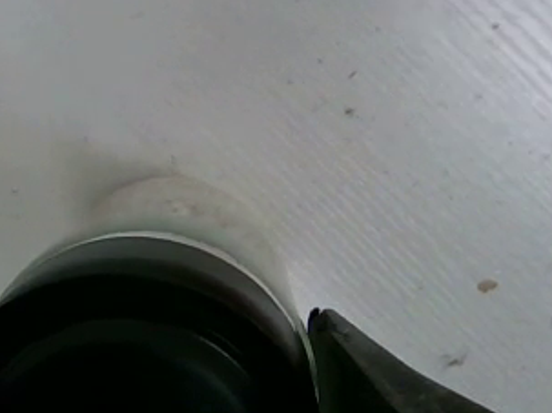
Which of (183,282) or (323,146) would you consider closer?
(183,282)

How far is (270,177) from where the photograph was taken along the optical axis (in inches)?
8.89

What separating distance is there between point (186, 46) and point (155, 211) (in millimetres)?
51

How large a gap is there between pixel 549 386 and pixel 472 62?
4.17 inches

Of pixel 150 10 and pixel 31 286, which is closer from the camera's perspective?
pixel 31 286

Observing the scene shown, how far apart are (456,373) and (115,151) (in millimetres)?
130

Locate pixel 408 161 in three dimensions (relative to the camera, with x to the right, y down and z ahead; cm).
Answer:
(4.0, -1.4, 22.7)

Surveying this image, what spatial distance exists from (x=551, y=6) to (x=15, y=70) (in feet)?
0.525

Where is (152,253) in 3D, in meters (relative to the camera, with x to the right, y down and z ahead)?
(-0.020, 0.008, 0.117)

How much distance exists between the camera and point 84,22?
21.5 centimetres

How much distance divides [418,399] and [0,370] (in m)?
0.061

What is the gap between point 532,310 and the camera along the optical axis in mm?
237

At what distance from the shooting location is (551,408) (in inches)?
9.56

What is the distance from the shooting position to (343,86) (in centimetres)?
22.3

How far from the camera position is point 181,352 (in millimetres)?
104

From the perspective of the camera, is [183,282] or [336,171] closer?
[183,282]

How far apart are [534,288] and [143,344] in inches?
6.51

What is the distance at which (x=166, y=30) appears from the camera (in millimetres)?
217

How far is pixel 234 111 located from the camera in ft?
0.728

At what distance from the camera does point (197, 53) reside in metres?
0.218

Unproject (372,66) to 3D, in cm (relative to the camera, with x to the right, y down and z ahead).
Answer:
(2.8, -4.2, 22.2)
